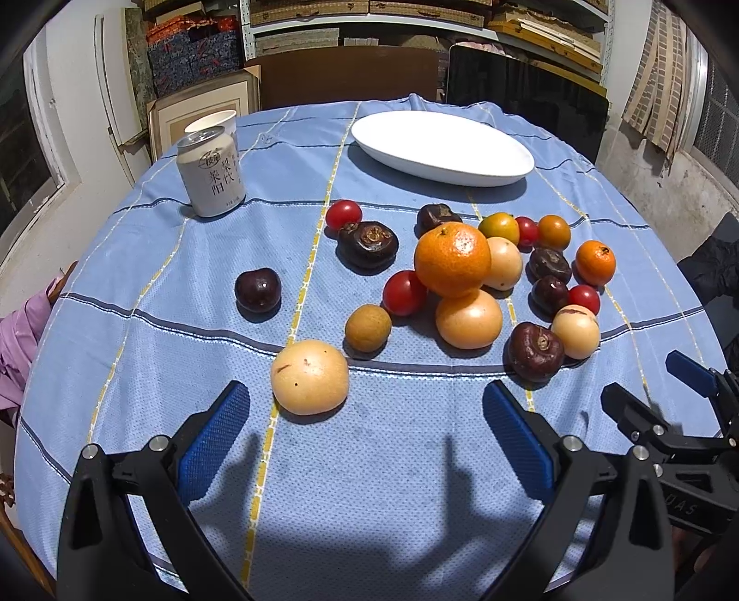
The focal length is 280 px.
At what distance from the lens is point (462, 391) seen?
160 mm

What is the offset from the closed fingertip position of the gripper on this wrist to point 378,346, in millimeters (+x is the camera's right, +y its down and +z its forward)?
(8, -10, 37)

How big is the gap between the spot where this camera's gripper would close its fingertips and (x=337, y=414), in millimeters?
38

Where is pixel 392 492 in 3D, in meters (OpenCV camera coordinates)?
(0.014, 0.098, 0.125)

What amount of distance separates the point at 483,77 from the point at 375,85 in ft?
7.700

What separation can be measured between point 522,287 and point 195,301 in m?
0.269

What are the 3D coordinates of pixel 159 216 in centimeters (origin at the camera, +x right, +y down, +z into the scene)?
(-25.8, -11.0, 27.5)

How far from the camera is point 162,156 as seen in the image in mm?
395

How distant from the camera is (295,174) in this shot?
0.318m

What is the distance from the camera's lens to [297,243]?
0.239 meters

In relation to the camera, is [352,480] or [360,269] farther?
[360,269]

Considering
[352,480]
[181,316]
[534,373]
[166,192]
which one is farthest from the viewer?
[166,192]

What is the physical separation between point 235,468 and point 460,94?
12.157ft

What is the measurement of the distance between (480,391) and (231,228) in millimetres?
262

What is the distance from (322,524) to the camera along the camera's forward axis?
113 millimetres

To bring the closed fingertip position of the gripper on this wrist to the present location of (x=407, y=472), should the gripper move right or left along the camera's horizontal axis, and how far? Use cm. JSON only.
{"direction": "right", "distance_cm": 2.3}

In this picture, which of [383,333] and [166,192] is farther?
[166,192]

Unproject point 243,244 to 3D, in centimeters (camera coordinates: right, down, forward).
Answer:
(-11.1, -5.5, 24.0)

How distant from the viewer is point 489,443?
139 millimetres

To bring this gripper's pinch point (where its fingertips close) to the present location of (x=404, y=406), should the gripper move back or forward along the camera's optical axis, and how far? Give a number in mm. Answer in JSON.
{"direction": "forward", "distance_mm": 25}

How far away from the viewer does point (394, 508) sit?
11.9cm

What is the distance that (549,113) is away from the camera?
146.1 centimetres

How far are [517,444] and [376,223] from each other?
187 millimetres

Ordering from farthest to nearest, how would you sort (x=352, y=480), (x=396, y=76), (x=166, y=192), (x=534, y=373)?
(x=396, y=76) > (x=166, y=192) > (x=534, y=373) > (x=352, y=480)

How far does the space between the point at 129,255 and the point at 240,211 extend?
146 mm

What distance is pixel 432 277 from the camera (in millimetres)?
156
